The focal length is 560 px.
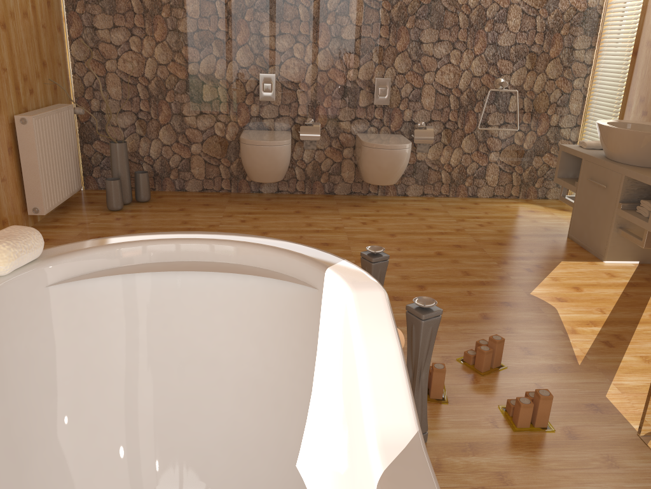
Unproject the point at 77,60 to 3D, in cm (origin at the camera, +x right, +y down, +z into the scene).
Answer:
(-181, -135, 413)

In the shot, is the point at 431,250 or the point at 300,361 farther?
the point at 431,250

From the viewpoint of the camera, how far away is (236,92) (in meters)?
4.28

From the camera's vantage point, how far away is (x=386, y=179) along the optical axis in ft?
13.7

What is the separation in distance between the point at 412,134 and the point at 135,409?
11.2ft

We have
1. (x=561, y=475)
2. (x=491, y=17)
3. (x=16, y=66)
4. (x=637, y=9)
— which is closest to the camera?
(x=561, y=475)

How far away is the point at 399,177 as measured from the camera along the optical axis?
4.26 metres

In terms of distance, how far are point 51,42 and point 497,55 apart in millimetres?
3218

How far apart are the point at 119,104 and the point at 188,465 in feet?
11.4

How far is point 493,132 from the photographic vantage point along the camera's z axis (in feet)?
14.8

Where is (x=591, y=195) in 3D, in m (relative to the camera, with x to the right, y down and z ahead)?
(1.66, -0.30, 3.51)

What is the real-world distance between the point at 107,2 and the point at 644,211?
12.3ft

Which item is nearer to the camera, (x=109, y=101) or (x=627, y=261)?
(x=627, y=261)

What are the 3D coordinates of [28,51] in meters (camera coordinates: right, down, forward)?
(-1.84, -1.20, 3.50)

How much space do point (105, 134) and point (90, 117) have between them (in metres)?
0.16

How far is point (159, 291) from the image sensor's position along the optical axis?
55.3 inches

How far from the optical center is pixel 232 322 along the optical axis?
4.70 ft

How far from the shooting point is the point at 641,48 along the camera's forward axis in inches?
151

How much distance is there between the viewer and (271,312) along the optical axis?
139cm

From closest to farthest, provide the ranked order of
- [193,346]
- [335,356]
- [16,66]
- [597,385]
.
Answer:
[335,356]
[193,346]
[597,385]
[16,66]

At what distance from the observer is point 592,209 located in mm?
3498

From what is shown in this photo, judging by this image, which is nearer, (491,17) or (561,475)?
(561,475)

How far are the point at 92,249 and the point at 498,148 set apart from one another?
3864 mm
